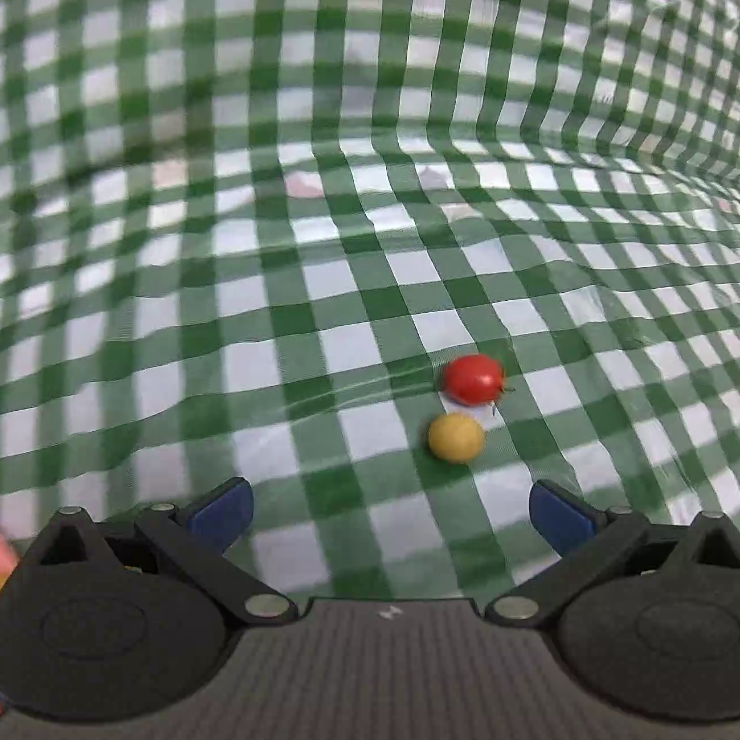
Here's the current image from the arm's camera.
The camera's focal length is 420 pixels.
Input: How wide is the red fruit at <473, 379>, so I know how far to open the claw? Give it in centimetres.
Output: 3.6cm
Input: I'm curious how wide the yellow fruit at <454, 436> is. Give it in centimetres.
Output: 3.0cm
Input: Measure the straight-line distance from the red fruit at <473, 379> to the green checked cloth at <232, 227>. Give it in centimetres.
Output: 21.6cm
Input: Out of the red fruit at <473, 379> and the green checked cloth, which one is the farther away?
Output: the green checked cloth
